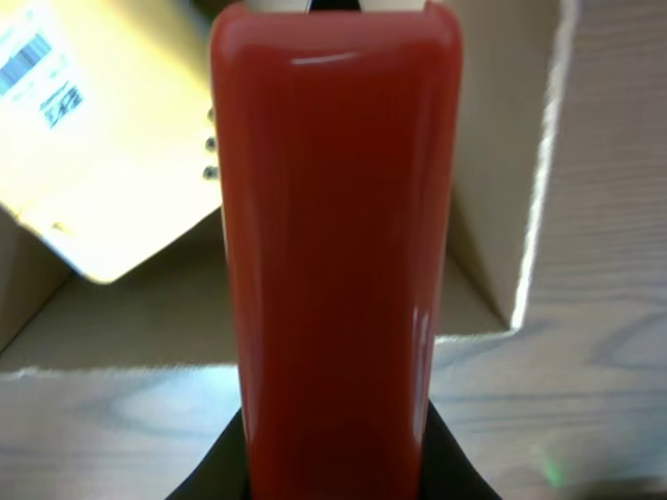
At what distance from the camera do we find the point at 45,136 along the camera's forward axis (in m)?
0.122

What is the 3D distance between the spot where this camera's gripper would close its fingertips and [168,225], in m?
0.077

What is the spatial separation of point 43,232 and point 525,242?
0.499ft

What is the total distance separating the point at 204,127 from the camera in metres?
0.126

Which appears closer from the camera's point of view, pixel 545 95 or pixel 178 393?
pixel 545 95

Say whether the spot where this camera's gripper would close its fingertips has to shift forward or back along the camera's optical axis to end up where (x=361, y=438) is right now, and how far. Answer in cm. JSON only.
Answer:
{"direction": "back", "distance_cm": 3.6}

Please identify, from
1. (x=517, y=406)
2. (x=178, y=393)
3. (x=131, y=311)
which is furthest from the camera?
(x=517, y=406)

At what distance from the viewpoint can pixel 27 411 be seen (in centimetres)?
28.0

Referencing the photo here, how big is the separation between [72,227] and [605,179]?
257mm

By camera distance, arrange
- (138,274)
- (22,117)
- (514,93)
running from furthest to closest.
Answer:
(138,274) → (514,93) → (22,117)

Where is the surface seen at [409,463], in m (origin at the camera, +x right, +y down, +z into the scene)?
(0.010, 0.029, 0.061)

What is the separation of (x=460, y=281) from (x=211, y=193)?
110 millimetres

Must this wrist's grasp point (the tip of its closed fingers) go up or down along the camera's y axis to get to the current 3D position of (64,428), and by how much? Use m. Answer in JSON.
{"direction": "down", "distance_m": 0.083}

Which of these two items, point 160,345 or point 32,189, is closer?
point 32,189

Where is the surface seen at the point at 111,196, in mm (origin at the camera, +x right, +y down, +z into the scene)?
(-66, -16, 132)

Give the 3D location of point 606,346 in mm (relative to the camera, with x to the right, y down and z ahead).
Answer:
(182, 64, 302)

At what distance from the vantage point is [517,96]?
0.144 meters

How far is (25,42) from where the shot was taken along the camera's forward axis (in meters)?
0.111

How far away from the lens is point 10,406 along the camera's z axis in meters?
0.277

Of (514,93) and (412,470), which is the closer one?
(412,470)

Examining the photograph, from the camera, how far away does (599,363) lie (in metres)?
0.307

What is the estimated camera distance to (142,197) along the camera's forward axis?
0.133 metres

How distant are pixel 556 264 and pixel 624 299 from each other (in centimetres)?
5.8

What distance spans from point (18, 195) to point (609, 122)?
26.3cm

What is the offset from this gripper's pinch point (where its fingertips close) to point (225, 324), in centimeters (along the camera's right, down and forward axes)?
(-3.9, -0.5, 7.9)

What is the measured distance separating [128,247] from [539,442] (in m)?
0.327

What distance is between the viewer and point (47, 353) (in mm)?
159
